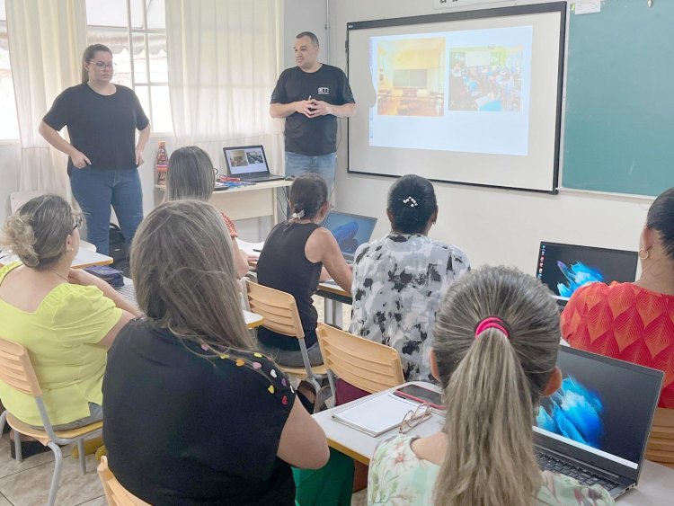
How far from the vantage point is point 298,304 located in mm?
3076

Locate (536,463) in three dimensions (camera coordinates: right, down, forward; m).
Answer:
(0.29, 0.30, 1.04)

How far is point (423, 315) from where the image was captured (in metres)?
2.38

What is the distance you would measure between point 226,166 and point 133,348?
4.71m

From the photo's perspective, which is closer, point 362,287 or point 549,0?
point 362,287

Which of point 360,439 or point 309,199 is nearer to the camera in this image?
point 360,439

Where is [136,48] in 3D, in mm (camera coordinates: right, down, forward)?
(-1521, -1545, 5457)

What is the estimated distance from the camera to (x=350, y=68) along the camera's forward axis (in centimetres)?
641

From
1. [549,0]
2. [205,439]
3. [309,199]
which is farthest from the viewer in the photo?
[549,0]

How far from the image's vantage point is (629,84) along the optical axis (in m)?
4.49

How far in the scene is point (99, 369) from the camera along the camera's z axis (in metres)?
2.44

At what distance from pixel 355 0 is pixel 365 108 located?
3.05 ft

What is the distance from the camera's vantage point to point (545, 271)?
2.70 m

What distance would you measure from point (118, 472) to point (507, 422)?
0.85 metres

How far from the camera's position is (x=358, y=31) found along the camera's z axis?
20.6 ft

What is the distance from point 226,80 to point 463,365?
5.25 metres

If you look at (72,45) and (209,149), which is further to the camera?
(209,149)

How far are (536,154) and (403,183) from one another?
2861mm

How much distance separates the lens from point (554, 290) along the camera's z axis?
2707 mm

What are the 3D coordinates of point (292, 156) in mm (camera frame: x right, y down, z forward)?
(-368, -795, 5957)

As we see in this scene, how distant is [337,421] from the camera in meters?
1.81

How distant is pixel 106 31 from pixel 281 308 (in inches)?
131

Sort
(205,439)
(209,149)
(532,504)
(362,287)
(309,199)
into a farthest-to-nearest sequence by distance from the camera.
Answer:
(209,149)
(309,199)
(362,287)
(205,439)
(532,504)
